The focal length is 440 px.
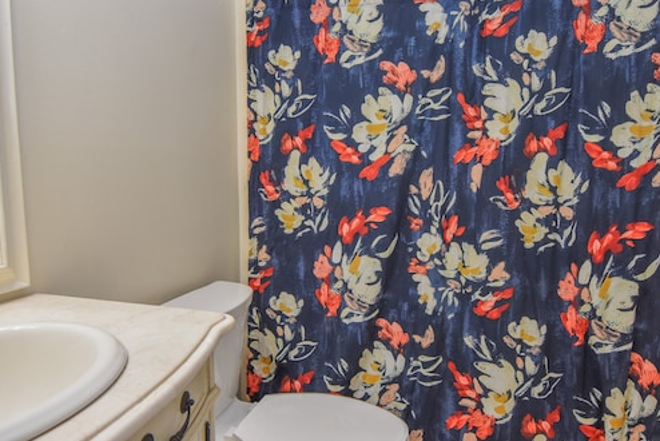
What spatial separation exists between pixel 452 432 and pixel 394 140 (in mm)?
1040

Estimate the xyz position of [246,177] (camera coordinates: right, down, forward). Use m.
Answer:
(-0.32, -0.17, 1.73)

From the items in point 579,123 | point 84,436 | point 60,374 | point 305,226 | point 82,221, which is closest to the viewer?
point 84,436

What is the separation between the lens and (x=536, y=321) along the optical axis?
4.68ft

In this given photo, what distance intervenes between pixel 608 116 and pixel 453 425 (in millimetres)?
1142

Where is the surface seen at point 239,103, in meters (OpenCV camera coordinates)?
(-0.34, -0.44, 1.71)

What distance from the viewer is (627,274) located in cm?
134

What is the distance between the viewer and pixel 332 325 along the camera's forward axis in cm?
162

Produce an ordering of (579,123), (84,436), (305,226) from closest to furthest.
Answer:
(84,436) < (579,123) < (305,226)

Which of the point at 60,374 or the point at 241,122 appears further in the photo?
the point at 241,122

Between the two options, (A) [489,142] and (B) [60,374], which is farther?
(A) [489,142]

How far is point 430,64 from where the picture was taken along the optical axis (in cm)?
147

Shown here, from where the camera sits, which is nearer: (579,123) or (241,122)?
(579,123)

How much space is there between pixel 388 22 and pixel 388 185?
546mm

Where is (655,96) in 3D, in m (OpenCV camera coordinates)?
(0.98, -0.37, 1.29)

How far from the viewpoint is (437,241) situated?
150cm

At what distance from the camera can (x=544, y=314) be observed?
1419 mm

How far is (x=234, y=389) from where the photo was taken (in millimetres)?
1455

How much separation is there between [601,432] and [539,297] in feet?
1.63

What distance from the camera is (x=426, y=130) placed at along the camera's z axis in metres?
1.49

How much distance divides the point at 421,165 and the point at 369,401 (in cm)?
87

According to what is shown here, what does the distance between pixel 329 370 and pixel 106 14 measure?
1.29m

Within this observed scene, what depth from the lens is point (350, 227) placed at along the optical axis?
1.58 m
